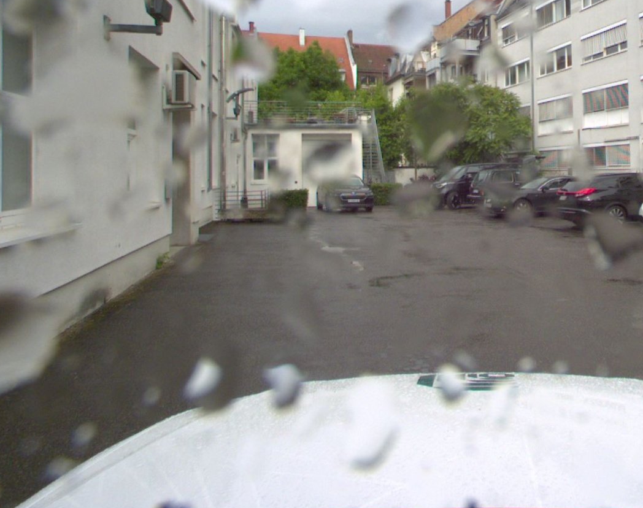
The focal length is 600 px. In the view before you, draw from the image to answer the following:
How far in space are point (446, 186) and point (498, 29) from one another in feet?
74.3

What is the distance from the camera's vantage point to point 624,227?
14.2 m

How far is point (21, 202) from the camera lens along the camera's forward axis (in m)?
6.54

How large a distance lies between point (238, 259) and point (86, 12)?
5365 millimetres

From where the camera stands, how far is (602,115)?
29.1 metres

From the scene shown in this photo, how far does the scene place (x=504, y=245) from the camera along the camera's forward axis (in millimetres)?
11614

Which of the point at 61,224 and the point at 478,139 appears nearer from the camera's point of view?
the point at 61,224

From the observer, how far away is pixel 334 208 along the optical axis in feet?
77.2

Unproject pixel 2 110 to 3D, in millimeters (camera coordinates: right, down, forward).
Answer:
(-2629, -1252, 5679)

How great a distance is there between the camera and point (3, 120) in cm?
577

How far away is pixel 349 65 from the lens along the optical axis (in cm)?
7344

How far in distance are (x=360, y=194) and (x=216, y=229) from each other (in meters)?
7.57

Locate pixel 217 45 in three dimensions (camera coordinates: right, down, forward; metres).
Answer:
(-3.45, -7.02, 20.68)

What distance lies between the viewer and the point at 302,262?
422 inches

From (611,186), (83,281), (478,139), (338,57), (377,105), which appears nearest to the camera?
(83,281)

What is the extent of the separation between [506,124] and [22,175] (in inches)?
1211

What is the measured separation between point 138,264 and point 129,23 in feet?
10.5

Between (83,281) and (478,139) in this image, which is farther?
(478,139)

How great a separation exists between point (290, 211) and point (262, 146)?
16.0m

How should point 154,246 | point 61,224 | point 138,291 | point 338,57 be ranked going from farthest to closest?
point 338,57 → point 154,246 → point 138,291 → point 61,224

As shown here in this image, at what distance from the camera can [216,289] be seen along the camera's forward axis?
8.37m

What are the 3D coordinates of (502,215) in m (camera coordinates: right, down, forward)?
(6.23, -1.21, 19.82)

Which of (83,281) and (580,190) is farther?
(580,190)
